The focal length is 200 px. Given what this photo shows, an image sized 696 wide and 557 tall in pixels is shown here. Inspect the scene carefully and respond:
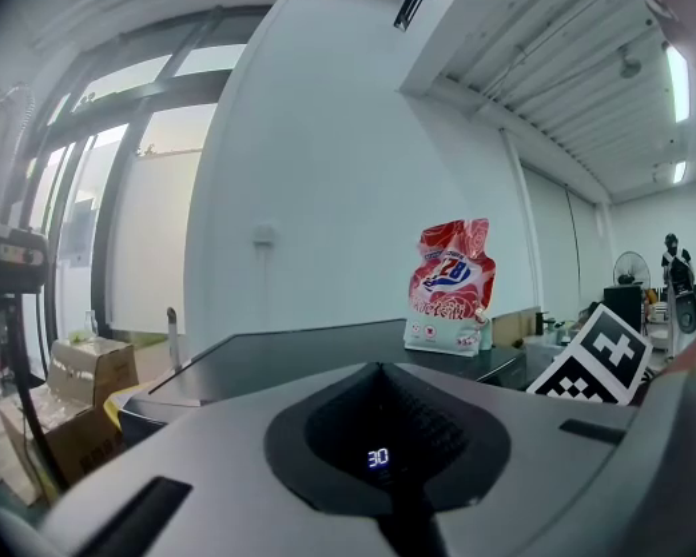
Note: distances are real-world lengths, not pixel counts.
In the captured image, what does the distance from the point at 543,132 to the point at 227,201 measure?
3381mm

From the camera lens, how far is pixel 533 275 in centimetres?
134.8

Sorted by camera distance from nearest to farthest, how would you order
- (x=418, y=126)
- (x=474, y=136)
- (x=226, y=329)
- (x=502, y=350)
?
(x=502, y=350), (x=226, y=329), (x=418, y=126), (x=474, y=136)

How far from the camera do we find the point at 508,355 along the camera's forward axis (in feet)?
0.827

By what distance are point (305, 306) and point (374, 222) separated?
559 millimetres

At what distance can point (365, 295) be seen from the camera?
1.015 m

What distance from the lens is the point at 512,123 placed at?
130.4 centimetres

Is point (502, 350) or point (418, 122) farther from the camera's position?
point (418, 122)

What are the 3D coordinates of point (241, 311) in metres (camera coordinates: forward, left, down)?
(0.895, 0.492, 0.155)

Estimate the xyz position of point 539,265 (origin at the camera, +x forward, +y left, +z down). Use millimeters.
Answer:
(1350, -1710, -101)

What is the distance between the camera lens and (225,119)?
0.895 m

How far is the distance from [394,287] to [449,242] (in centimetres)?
68.6

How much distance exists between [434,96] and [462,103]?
283 millimetres

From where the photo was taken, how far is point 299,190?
97.5 cm

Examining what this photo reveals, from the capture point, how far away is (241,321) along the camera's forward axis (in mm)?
893

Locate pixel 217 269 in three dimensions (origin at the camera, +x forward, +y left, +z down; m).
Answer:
(0.883, 0.611, -0.037)

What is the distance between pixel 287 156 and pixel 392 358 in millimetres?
1083

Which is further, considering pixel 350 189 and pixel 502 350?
pixel 350 189

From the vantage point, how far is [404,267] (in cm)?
106.7

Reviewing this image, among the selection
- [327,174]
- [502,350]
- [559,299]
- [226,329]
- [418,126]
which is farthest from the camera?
[559,299]

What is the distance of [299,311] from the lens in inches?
37.34

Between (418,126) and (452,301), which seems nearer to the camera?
(452,301)

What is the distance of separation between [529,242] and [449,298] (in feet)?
5.898
